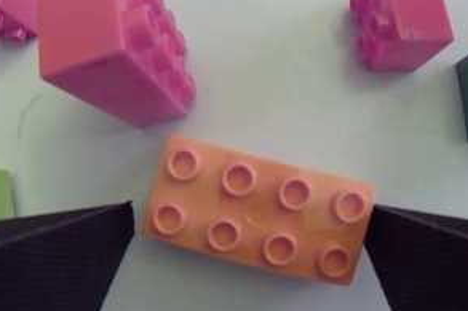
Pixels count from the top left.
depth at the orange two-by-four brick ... 9.6 cm.
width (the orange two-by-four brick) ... 2.9 cm.
